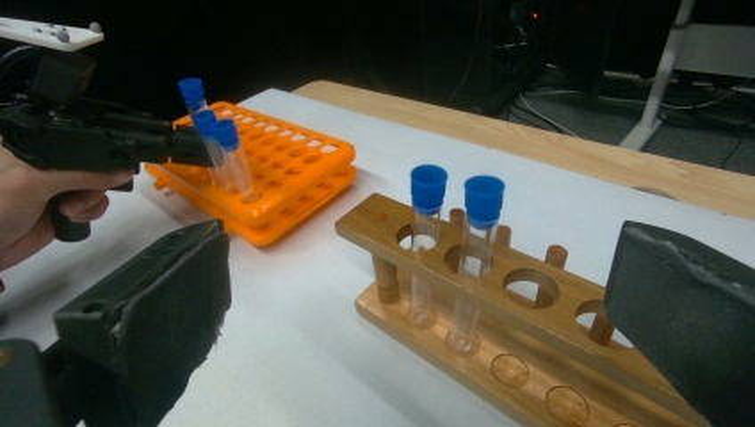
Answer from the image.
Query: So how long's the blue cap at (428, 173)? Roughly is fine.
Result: Roughly 22 millimeters
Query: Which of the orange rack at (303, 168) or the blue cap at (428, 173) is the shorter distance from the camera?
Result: The blue cap
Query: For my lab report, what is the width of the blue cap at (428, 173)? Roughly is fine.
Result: Roughly 14 millimeters
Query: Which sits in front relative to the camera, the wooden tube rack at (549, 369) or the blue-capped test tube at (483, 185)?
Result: The blue-capped test tube
